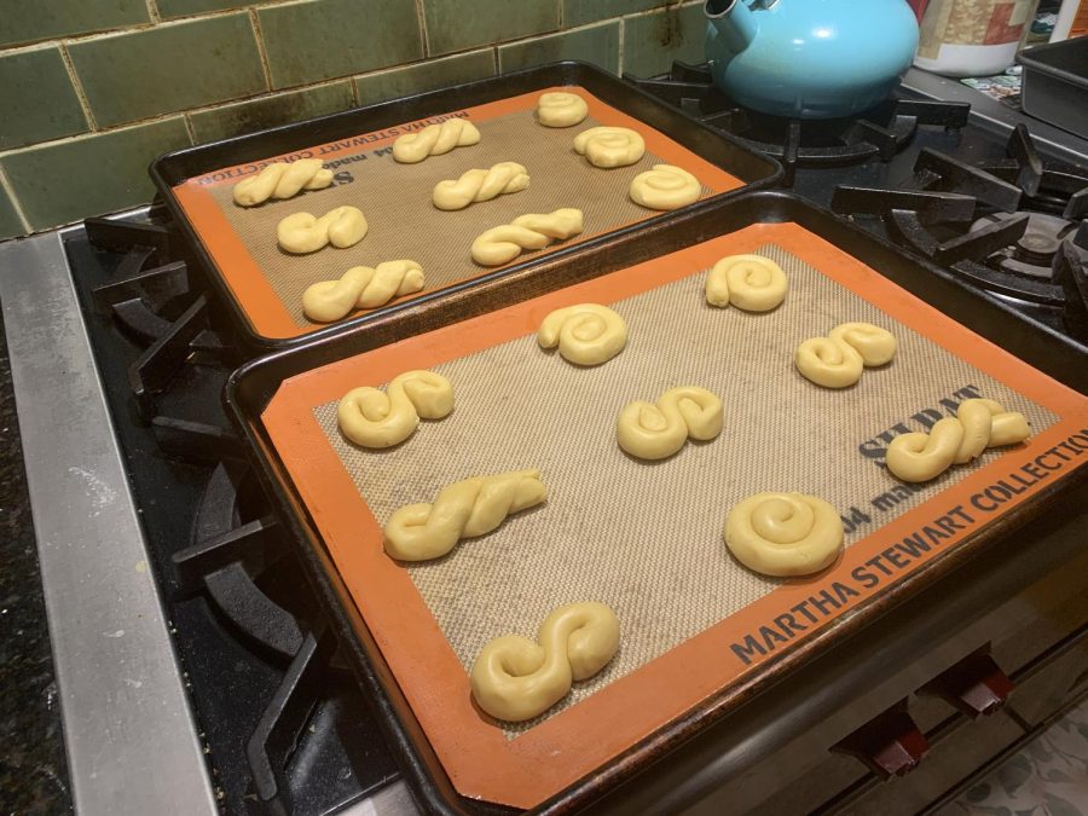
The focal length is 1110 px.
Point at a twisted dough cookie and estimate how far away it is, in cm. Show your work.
Position in the image: (461, 514)
Edges: (386, 545), (539, 480)
Span in the image = sqrt((539 - 386)^2 + (545 - 480)^2) = 166 px
Real span: about 9.1 cm
Depth = focal length * real span / span in the image = 1110 * 9.1 / 166 = 60.8 cm
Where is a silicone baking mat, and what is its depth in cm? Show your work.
Position in the image: (411, 203)
Edges: (208, 247), (721, 169)
Span in the image = sqrt((721 - 208)^2 + (247 - 169)^2) = 519 px
Real span: about 39.5 cm
Depth = focal length * real span / span in the image = 1110 * 39.5 / 519 = 84.5 cm
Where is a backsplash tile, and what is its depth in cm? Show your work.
Position in the image: (168, 68)
Edges: (81, 82), (258, 53)
Span in the image = sqrt((258 - 81)^2 + (82 - 53)^2) = 179 px
Real span: about 13.5 cm
Depth = focal length * real span / span in the image = 1110 * 13.5 / 179 = 83.7 cm
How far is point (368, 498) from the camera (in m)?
0.63
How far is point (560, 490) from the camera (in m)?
0.64
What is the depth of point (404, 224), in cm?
82.6
